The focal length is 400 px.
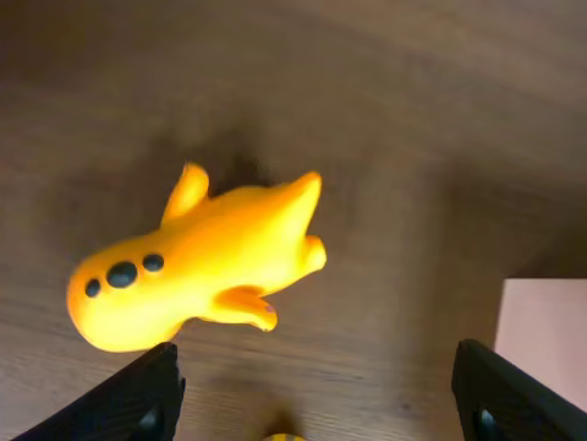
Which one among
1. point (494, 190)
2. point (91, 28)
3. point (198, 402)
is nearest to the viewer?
point (198, 402)

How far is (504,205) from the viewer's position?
0.299 m

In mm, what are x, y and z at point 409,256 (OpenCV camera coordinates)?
(84, 26, 284)

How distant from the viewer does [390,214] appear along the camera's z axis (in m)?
0.287

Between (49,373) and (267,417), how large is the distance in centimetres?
13.5

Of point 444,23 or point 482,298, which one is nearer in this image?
point 482,298

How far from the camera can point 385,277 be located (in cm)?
28.0

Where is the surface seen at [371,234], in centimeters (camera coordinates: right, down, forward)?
(5.6, 1.0, 28.3)

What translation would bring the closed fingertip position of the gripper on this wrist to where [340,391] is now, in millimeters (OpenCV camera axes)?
(26, 82, 171)

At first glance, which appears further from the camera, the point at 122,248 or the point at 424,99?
the point at 424,99

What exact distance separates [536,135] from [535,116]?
0.016 m

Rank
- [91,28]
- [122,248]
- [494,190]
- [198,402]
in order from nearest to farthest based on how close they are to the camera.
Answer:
[122,248], [198,402], [91,28], [494,190]

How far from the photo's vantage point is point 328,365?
268 millimetres

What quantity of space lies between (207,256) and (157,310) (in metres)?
0.036

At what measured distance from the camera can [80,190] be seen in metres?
0.264

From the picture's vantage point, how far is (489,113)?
0.307 meters

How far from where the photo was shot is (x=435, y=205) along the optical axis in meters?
0.292

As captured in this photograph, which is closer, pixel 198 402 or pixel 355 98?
pixel 198 402

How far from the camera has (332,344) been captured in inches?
10.61

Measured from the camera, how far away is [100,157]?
0.268m

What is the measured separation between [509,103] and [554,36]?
0.269 feet

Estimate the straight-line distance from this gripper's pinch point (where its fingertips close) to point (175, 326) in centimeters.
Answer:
14.1

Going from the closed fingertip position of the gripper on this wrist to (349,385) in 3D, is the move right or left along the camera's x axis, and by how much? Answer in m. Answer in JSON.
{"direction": "right", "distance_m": 0.032}

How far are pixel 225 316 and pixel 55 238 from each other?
0.429ft

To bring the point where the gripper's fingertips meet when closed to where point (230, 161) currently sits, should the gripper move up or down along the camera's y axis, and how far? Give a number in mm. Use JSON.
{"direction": "up", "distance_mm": 75}

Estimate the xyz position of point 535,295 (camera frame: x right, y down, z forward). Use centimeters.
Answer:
(16.4, 5.1, 25.7)

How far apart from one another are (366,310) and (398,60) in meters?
0.191
